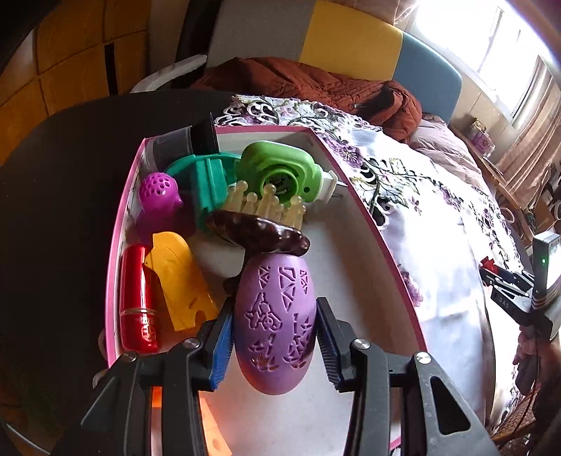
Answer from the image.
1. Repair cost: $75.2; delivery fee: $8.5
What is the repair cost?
$75.2
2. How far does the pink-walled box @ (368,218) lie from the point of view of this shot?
The pink-walled box @ (368,218) sits about 6.3 in away.
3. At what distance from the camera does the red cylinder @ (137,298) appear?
The red cylinder @ (137,298) sits about 4.1 in away.
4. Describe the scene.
A black gripper holds a purple oval object with dark slots above a pink-rimmed box of colourful items. The box sits beside a patterned white cloth, with a reddish-brown cloth and coloured cushions behind it. Part of another robot gripper is visible at the right.
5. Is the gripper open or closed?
Closed around an object
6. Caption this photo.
Robot gripper holding a purple oval object over a box
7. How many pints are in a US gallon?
8 pints
